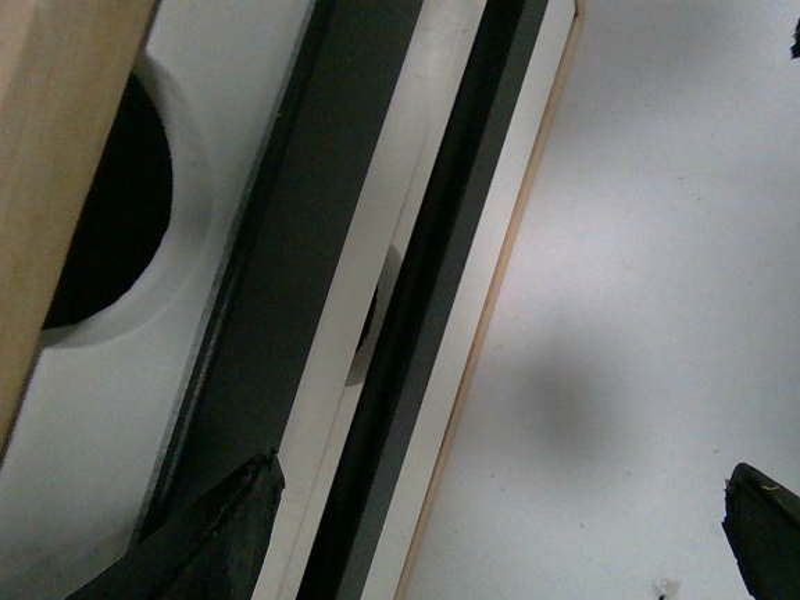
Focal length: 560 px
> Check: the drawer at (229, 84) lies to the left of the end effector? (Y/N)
Y
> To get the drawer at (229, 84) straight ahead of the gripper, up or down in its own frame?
up
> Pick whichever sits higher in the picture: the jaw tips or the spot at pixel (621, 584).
the jaw tips
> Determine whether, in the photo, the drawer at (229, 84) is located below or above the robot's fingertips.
above
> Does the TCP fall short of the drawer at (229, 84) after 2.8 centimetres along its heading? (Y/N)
N
